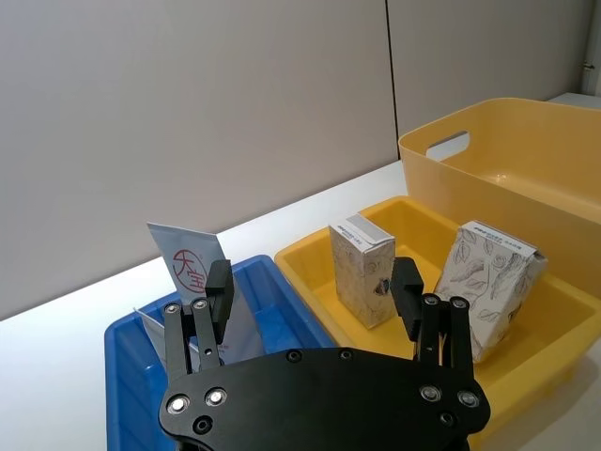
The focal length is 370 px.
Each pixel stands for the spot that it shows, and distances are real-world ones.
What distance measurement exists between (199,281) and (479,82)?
658mm

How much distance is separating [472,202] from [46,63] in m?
0.48

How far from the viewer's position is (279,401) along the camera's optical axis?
111mm

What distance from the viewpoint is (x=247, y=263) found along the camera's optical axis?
1.269ft

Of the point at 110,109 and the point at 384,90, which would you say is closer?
the point at 110,109

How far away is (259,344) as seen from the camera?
32.7cm

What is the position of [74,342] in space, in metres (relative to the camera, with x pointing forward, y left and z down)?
(0.436, 0.268, 0.138)

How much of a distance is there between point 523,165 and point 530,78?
348mm

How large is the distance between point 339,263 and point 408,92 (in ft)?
1.35

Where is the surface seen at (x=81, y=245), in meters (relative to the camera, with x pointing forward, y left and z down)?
(0.501, 0.298, 0.026)

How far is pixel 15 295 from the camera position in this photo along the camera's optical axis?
1.604ft

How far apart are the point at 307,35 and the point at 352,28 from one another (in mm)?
74

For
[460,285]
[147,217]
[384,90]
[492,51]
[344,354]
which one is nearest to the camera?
[344,354]

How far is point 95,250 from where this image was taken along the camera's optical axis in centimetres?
51.3

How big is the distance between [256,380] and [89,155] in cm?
44.2

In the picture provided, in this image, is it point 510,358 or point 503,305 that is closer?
point 503,305

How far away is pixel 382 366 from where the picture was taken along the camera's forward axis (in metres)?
0.12

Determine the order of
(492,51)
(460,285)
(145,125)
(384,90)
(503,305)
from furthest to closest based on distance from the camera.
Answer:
(492,51) → (384,90) → (145,125) → (460,285) → (503,305)

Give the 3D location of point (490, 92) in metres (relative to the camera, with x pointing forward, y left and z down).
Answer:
(0.715, -0.373, -0.262)

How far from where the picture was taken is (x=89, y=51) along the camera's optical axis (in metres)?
0.41

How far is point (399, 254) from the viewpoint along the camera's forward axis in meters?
0.46

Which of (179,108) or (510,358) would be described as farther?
(179,108)

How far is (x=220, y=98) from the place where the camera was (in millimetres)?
498
